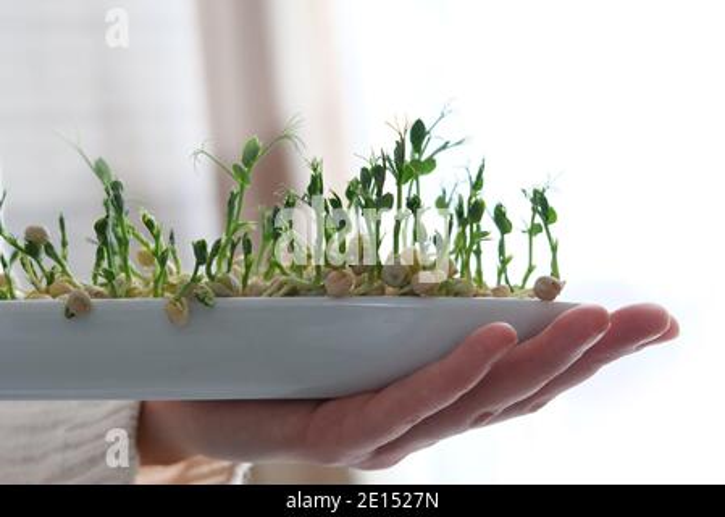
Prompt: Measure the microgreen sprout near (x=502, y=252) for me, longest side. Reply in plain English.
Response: Around 2.6cm, longest side.

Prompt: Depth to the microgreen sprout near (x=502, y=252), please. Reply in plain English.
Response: 54.1cm, roughly.

